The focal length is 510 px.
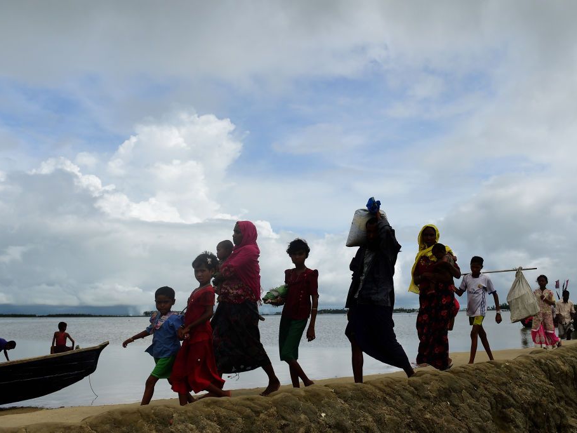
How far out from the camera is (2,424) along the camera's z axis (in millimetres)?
4359

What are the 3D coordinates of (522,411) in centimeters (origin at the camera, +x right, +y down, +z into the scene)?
(255, 214, 559)

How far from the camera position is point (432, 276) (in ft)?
19.5

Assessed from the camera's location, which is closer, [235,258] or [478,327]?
[235,258]

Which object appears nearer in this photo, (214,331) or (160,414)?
(160,414)

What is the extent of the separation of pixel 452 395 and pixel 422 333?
3.54 feet

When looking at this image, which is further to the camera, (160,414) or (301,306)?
(301,306)

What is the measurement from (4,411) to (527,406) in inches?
345

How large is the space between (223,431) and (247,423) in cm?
20

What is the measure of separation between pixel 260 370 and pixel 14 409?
654 centimetres

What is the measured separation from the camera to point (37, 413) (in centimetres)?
583

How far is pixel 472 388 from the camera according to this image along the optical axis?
523 cm

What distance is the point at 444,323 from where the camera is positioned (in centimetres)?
587

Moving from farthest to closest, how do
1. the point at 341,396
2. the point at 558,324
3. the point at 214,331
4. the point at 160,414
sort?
the point at 558,324
the point at 214,331
the point at 341,396
the point at 160,414

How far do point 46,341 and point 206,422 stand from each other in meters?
37.5

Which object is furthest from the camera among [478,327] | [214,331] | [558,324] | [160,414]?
[558,324]

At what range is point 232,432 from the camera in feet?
12.0

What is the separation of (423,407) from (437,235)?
89.7 inches

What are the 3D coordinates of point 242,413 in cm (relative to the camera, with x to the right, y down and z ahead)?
(-34, 146, 382)

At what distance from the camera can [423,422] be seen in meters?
4.53

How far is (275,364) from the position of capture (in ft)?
50.8

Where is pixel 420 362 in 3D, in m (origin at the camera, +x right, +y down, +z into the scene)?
(1.55, 1.72, 6.00)

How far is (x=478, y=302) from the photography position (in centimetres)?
770
